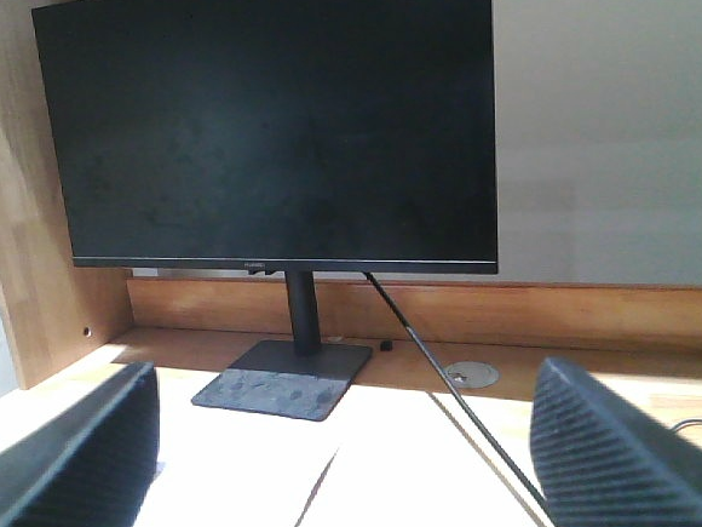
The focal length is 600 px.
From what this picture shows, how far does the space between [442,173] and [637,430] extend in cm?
49.7

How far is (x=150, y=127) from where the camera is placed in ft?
2.260

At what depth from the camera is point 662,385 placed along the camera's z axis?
2.112ft

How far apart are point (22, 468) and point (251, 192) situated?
0.595 m

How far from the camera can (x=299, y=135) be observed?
2.038ft

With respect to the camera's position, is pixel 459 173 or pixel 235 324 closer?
pixel 459 173

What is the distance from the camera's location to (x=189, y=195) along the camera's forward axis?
69.3 centimetres

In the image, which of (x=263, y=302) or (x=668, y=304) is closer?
(x=668, y=304)

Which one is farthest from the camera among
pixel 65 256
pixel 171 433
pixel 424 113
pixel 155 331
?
pixel 155 331

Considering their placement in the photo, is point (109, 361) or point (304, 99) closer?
point (304, 99)

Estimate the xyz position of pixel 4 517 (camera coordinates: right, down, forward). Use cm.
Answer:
(-3.9, 2.8, 6.8)

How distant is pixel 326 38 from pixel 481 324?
1.344 feet

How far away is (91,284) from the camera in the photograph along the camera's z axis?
0.909 meters

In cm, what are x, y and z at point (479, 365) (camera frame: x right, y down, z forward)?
(15.7, 12.4, 73.5)

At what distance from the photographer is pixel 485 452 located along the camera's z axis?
1.858ft

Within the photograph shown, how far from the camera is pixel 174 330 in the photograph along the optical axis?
0.970 metres

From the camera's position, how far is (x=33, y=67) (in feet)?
2.614

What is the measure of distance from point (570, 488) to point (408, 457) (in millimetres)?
483

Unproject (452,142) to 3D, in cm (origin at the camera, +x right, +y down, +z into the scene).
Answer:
(9.5, -11.3, 56.3)

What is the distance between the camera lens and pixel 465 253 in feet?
1.917

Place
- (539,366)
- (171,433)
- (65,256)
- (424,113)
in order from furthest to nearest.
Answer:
1. (65,256)
2. (539,366)
3. (171,433)
4. (424,113)

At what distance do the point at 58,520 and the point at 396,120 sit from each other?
0.533m

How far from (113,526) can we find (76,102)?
72.0cm
